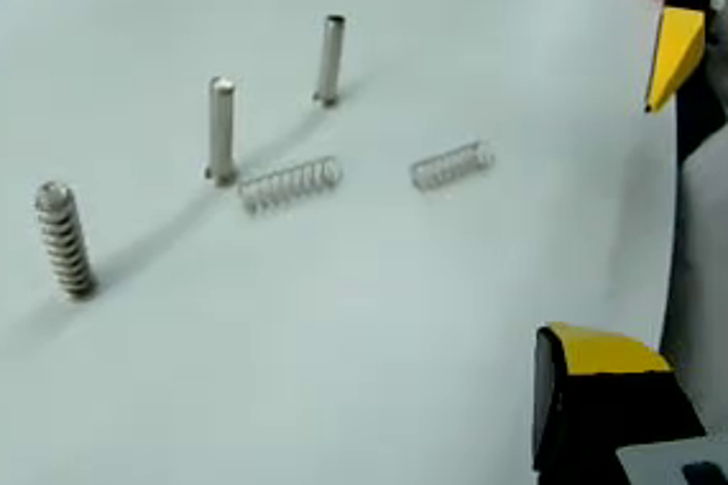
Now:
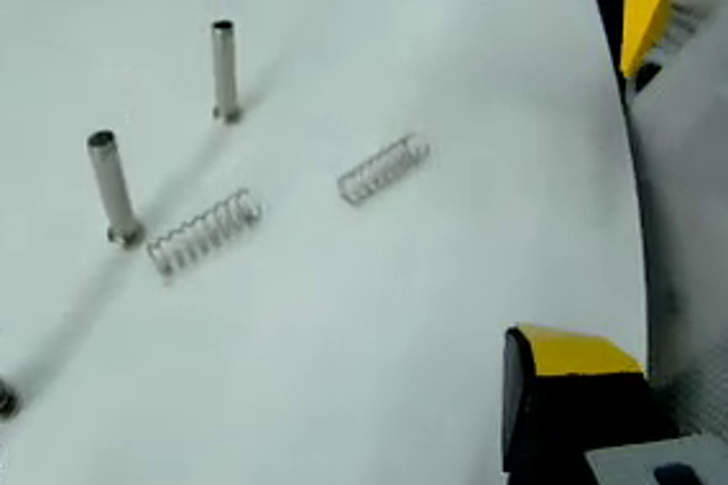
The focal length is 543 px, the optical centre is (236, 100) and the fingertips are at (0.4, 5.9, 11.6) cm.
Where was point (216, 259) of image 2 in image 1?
[296, 210]
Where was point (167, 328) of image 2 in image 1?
[245, 261]
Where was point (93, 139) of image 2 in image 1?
[214, 87]
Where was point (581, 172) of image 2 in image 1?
[625, 202]
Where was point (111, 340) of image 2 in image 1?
[192, 256]
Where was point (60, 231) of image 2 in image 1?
[162, 164]
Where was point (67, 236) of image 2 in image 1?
[169, 169]
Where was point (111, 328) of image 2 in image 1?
[194, 249]
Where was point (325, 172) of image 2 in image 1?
[401, 158]
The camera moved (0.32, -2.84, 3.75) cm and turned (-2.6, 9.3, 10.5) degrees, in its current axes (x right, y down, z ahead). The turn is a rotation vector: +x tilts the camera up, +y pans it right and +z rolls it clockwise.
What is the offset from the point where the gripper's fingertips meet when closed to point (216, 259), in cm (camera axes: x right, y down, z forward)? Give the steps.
Match in image 1: (296, 210)
Lens distortion: small
Corrected for the turn = (296, 210) rotated by (2.6, -9.3, -10.5) degrees = (224, 179)
Disparity in y = 179 - 259 = -80 px
Pixels from centre = 179 - 100 = 79 px
Depth = (focal length × move down - pixels from centre × move ahead) / disparity = (543 × (-2.84) - 79 × 3.75) / (-80) = (-1542.12 - 296.25) / (-80) = -1838.37 / (-80) = 23.0 cm
Right of the camera ≈ -0.9 cm
Down from the camera ≈ 6.9 cm
Offset = (right, down, depth) - fingertips = (-0.9, 6.9, 23.0) - (0.4, 5.9, 11.6) = (-1.3, 1.0, 11.4) cm
Between the fingers? no
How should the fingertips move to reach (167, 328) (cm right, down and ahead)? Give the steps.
Match in image 1: (245, 261)
Lens distortion: too large to triangulate
Depth by eye ≈ 19.7 cm
Right of the camera ≈ -2.7 cm
Down from the camera ≈ 8.9 cm
Offset = (right, down, depth) - fingertips = (-2.7, 8.9, 19.7) - (0.4, 5.9, 11.6) = (-3.1, 3.0, 8.1) cm
Between the fingers? no
